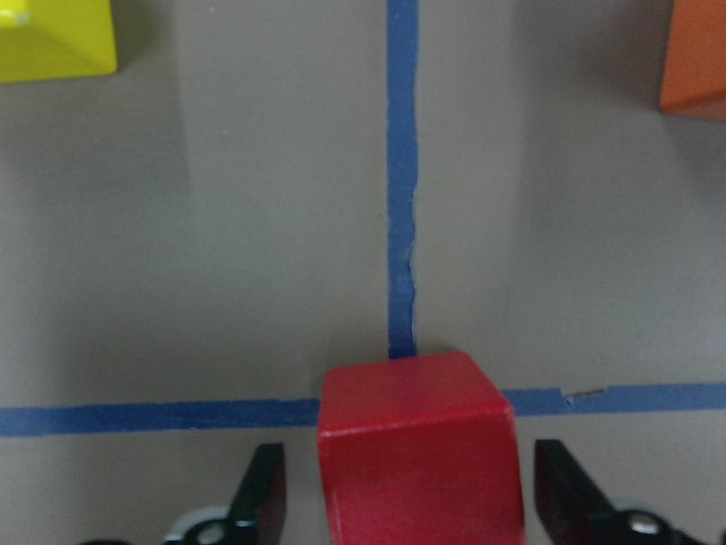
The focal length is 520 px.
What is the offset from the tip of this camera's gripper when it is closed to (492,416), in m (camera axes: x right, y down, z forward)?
(0.023, -0.018, -0.013)

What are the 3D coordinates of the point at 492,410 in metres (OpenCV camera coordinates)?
(0.035, 0.039, 0.148)

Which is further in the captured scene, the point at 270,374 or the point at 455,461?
the point at 270,374

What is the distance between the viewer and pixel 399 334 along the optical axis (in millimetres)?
198

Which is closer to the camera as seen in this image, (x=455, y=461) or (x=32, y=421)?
(x=455, y=461)

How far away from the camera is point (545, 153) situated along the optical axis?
19.3 cm

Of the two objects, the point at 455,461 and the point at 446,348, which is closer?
the point at 455,461

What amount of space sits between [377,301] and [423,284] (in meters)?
0.019

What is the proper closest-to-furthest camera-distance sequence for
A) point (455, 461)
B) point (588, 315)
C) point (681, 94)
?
1. point (455, 461)
2. point (681, 94)
3. point (588, 315)

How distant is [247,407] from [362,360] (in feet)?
0.154

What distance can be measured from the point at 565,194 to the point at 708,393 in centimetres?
10.0

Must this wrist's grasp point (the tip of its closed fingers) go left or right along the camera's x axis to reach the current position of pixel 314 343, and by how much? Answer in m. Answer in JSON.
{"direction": "left", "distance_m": 0.032}

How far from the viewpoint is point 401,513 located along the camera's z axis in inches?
5.84

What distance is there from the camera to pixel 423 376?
0.178 m

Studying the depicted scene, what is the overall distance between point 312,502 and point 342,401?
0.067 metres

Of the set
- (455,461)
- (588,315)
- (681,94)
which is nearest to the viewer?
(455,461)

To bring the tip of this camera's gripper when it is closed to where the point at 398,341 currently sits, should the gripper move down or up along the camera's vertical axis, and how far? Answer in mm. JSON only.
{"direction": "up", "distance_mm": 32}

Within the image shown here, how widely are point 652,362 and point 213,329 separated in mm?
170

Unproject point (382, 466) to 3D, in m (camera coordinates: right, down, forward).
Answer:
(0.004, 0.054, 0.147)

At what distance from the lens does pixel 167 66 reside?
179 mm

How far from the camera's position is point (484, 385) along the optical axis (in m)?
0.165

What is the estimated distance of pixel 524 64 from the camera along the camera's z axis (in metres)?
0.189

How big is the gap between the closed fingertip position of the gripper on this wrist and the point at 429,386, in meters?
0.024

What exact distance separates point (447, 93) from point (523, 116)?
0.096 feet

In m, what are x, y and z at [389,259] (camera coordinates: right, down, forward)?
(0.008, -0.005, 0.195)

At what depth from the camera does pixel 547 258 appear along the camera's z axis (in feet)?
0.651

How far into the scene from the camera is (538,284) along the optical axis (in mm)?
199
